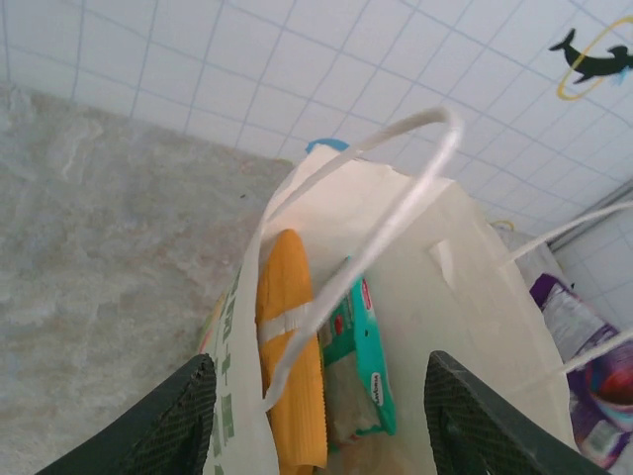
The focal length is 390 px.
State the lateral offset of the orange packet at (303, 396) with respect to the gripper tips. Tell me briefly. 0.3 inches to the left, approximately.
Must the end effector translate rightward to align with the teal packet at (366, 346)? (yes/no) Yes
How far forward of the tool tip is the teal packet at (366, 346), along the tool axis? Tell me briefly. 6.0 inches more.
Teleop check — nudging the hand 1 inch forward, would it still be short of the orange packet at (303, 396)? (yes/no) Yes
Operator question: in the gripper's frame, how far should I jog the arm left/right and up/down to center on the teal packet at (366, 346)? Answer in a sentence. Shift 1.4 inches to the right and 5.2 inches down.
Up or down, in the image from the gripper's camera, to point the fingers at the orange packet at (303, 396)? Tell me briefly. Down, toward the orange packet at (303, 396).
